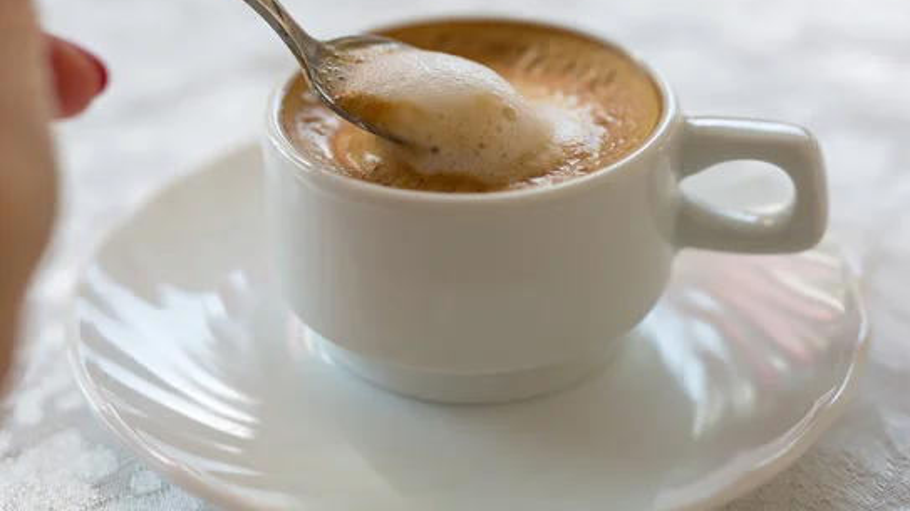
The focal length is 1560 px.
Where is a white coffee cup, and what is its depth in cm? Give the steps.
Position in the image: (515, 257)
Opposite edges: (289, 297), (827, 196)
Size in the image = √((827 - 289)² + (297 - 196)²) = 547 px
Real size ≈ 8.4 cm
Depth = focal length × real size / size in the image = 1560 × 8.4 / 547 = 24.0 cm
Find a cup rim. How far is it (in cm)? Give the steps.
Position in the image: (476, 196)
Opposite edges: (279, 153), (677, 113)
Size in the image = √((677 - 279)² + (153 - 113)²) = 400 px
Real size ≈ 6.2 cm
Depth = focal length × real size / size in the image = 1560 × 6.2 / 400 = 24.2 cm
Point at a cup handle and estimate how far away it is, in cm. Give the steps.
Position in the image: (743, 223)
Opposite edges: (682, 149), (827, 223)
Size in the image = √((827 - 682)² + (223 - 149)²) = 163 px
Real size ≈ 2.7 cm
Depth = focal length × real size / size in the image = 1560 × 2.7 / 163 = 25.8 cm
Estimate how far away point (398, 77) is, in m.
0.25
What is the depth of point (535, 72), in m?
0.28
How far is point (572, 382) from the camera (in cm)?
25.3
